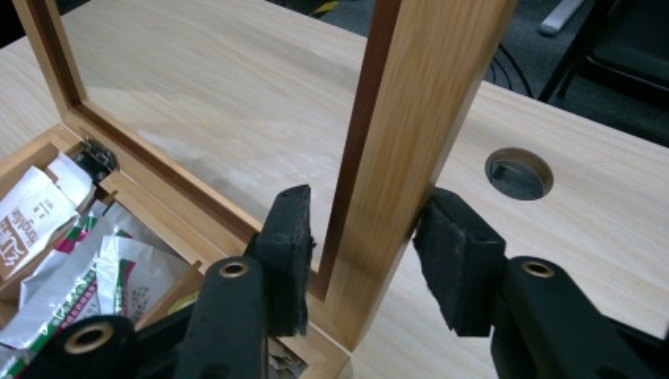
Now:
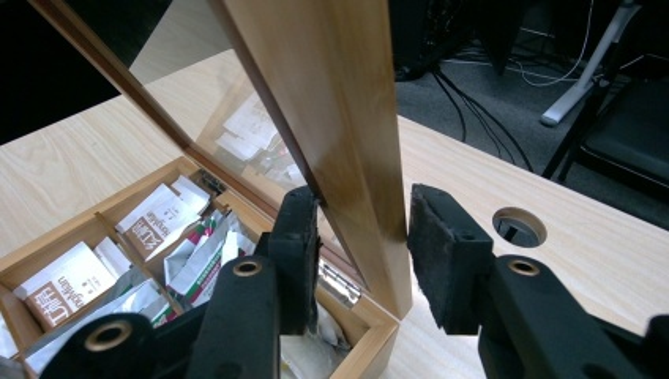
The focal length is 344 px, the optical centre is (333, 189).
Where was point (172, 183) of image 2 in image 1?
[49, 164]
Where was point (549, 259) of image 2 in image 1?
[558, 214]
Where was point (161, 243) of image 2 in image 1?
[24, 257]
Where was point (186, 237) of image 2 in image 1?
[54, 246]
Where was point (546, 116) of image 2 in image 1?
[546, 24]
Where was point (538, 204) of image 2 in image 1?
[542, 140]
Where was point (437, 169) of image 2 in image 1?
hidden
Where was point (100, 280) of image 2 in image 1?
out of view
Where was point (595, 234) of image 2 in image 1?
[614, 174]
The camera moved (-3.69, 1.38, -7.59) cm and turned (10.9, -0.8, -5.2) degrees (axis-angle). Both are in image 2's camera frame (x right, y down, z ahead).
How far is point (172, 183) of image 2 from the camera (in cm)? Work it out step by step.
In image 1: (49, 164)
Lens distortion: small
Corrected for the turn = (49, 164) rotated by (-10.9, 0.8, 5.2) degrees = (58, 204)
Shift in x = 58 - 172 = -114 px
Pixels from centre = 58 - 333 = -275 px
Depth = (focal length * move right - pixels from centre * move ahead) / shift = (344 * (-3.69) - (-275) * (-7.59)) / (-114) = (-1269.36 - 2087.25) / (-114) = -3356.61 / (-114) = 29.4 cm
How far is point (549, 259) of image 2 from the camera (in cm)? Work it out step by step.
In image 1: (558, 214)
Lens distortion: small
Corrected for the turn = (558, 214) rotated by (-10.9, 0.8, 5.2) degrees = (567, 304)
Shift in y = 304 - 259 = 45 px
Pixels from centre = 304 - 189 = 115 px
Depth = (focal length * move down - pixels from centre * move ahead) / shift = (344 * 1.38 - 115 * (-7.59)) / 45 = (474.72 - (-872.85)) / 45 = 1347.57 / 45 = 29.9 cm
